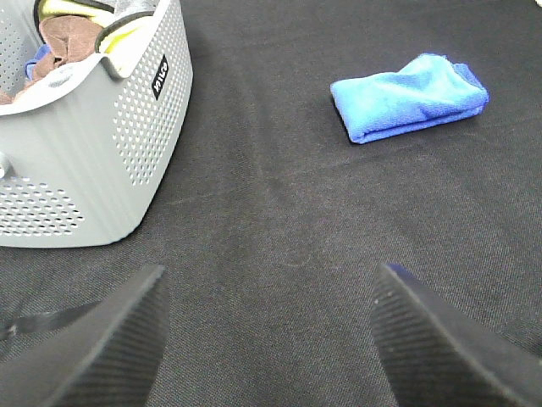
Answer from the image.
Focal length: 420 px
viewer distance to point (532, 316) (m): 0.366
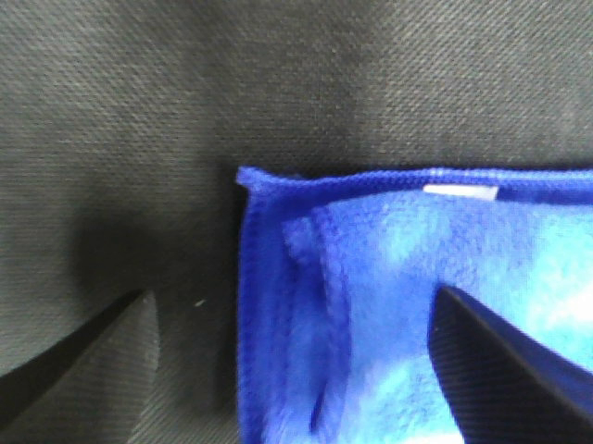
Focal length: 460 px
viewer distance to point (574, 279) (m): 0.143
